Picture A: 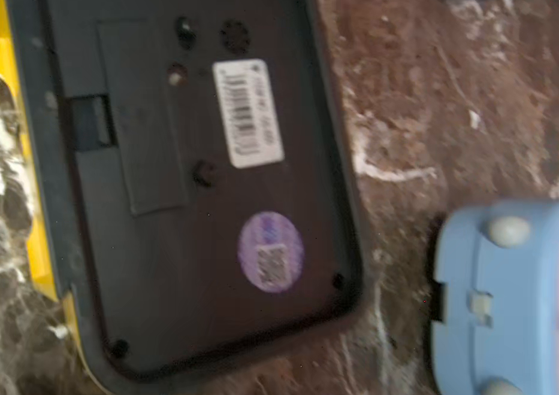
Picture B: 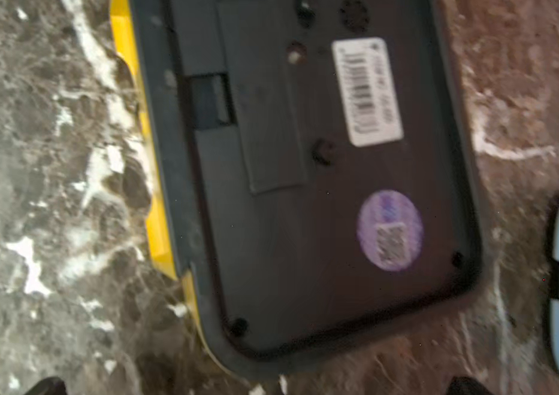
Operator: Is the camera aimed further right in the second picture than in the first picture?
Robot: no
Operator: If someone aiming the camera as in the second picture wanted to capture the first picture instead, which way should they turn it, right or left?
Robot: right
